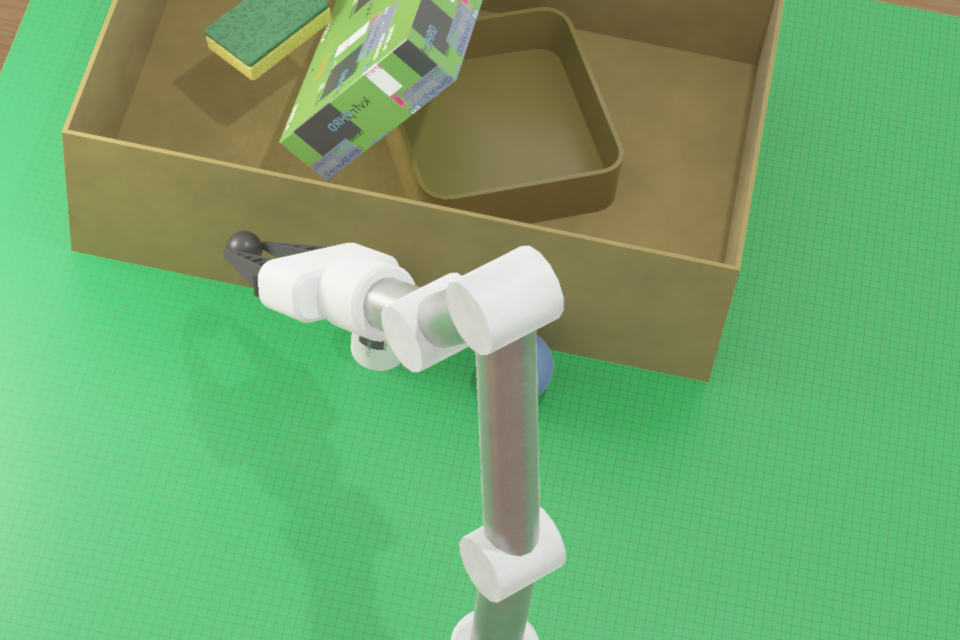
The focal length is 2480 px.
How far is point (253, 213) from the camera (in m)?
2.201
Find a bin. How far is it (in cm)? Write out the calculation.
Position in the image: (514, 127)
Edges: (395, 162), (600, 92)
Apparent size = sqrt((600 - 395)**2 + (162 - 92)**2) = 217 px
True size ~ 21.1 cm
Distance from the camera = focal length * true size / apparent size = 2480 * 21.1 / 217 = 241.1 cm
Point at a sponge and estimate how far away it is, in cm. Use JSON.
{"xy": [265, 32], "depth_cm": 231.6}
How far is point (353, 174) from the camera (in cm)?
237.6
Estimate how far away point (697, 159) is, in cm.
242.3
